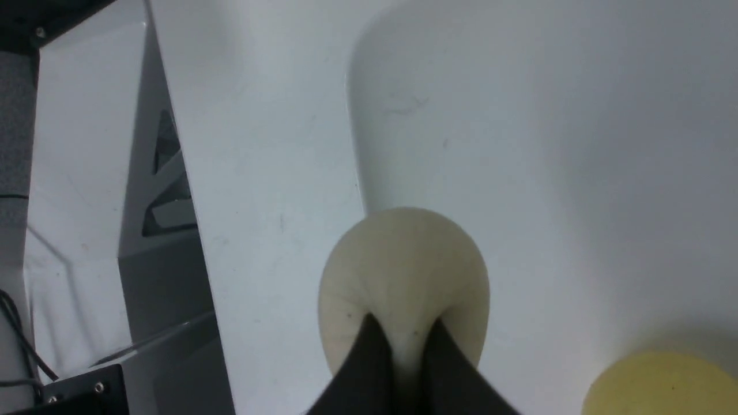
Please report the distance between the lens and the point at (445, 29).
That's 0.238 metres.

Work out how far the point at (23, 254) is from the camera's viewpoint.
About 0.506 metres.

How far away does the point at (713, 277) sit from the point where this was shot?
Estimated at 0.190 metres.

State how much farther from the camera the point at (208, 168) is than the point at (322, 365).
It's 0.043 metres farther away.

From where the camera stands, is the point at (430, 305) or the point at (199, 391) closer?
The nearer one is the point at (430, 305).

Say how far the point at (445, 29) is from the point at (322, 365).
It comes to 0.170 metres.

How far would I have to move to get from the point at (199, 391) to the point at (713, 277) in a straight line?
Roughly 0.305 metres.

